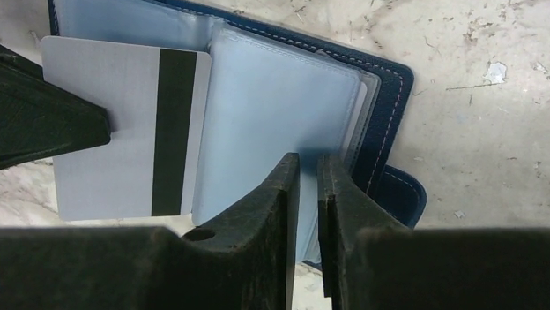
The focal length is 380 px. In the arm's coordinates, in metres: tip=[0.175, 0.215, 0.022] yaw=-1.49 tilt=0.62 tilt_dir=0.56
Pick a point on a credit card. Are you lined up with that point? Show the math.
Credit card: at (119, 134)
Going straight down, the gripper lands at: (320, 149)
Gap right in the image ≈ -0.071 m
Gap up in the image ≈ 0.012 m
Image right, in the arm's axes = (cos(yaw), sin(yaw)) = (cos(-1.49), sin(-1.49)) = (0.081, -0.997)
Image up, in the arm's axes = (-sin(yaw), cos(yaw)) = (0.997, 0.081)
Move = gap right × image right + gap up × image up = -0.071 × (0.081, -0.997) + 0.012 × (0.997, 0.081) = (0.006, 0.072) m
Goal = tip + move = (0.175, 0.215) + (0.006, 0.072) = (0.181, 0.287) m
Distance to move = √(0.006² + 0.072²) = 0.072 m
Lined up (within 0.02 m)? 0.072 ≥ 0.02, so no
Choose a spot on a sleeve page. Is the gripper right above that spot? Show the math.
Sleeve page: at (269, 112)
Going straight down, the gripper lands at: (320, 149)
Gap right in the image ≈ -0.016 m
Gap up in the image ≈ 0.019 m
Image right, in the arm's axes = (cos(yaw), sin(yaw)) = (cos(-1.49), sin(-1.49)) = (0.081, -0.997)
Image up, in the arm's axes = (-sin(yaw), cos(yaw)) = (0.997, 0.081)
Move = gap right × image right + gap up × image up = -0.016 × (0.081, -0.997) + 0.019 × (0.997, 0.081) = (0.018, 0.017) m
Goal = tip + move = (0.175, 0.215) + (0.018, 0.017) = (0.193, 0.232) m
Distance to move = √(0.018² + 0.017²) = 0.025 m
Lined up (within 0.02 m)? 0.025 ≥ 0.02, so no
